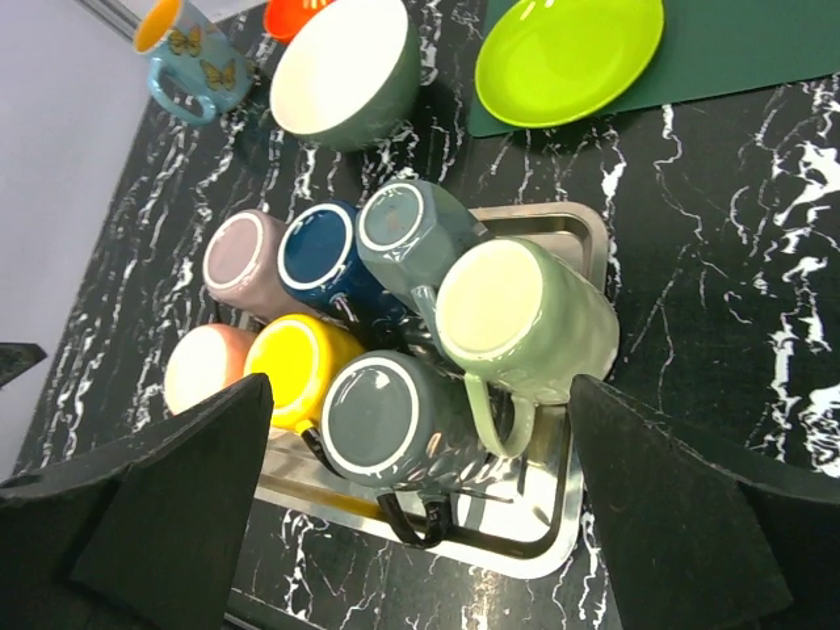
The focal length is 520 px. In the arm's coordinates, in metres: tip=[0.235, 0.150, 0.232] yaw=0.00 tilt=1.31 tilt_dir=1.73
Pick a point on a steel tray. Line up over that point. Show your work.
Steel tray: pixel (517, 515)
Going straight down, the gripper lands at: (597, 466)
Gap right in the image ≈ -0.056 m
Gap up in the image ≈ -0.028 m
Image right, in the arm's axes = (cos(yaw), sin(yaw)) = (cos(0.00), sin(0.00)) = (1.000, 0.000)
Image up, in the arm's axes = (-sin(yaw), cos(yaw)) = (0.000, 1.000)
Move = gap right × image right + gap up × image up = -0.056 × (1.000, 0.000) + (-0.028) × (0.000, 1.000) = (-0.056, -0.028) m
New position = tip + move = (0.235, 0.150) + (-0.056, -0.028) = (0.179, 0.122) m
Distance to move = √((-0.056)² + (-0.028)²) = 0.063 m
Lined up before moving (within 0.02 m)? 0.063 ≥ 0.02, so no
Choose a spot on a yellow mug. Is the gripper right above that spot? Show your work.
Yellow mug: pixel (302, 351)
Going straight down, the gripper lands at: (597, 466)
Gap right in the image ≈ -0.170 m
Gap up in the image ≈ 0.080 m
Image right, in the arm's axes = (cos(yaw), sin(yaw)) = (cos(0.00), sin(0.00)) = (1.000, 0.000)
Image up, in the arm's axes = (-sin(yaw), cos(yaw)) = (0.000, 1.000)
Move = gap right × image right + gap up × image up = -0.170 × (1.000, 0.000) + 0.080 × (0.000, 1.000) = (-0.170, 0.080) m
New position = tip + move = (0.235, 0.150) + (-0.170, 0.080) = (0.065, 0.230) m
Distance to move = √((-0.170)² + 0.080²) = 0.188 m
Lined up (within 0.02 m)? 0.188 ≥ 0.02, so no
